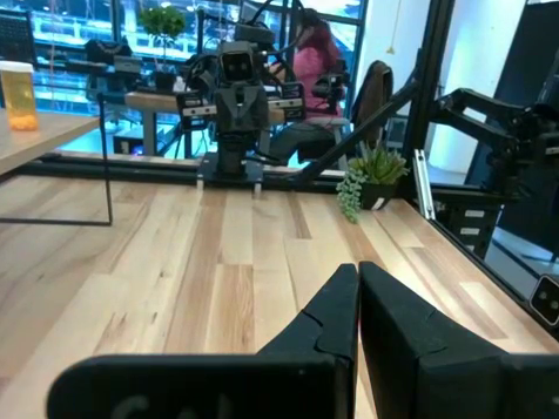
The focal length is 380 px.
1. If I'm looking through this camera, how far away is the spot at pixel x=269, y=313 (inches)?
15.6in
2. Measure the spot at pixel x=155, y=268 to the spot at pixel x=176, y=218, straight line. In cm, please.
15.1cm
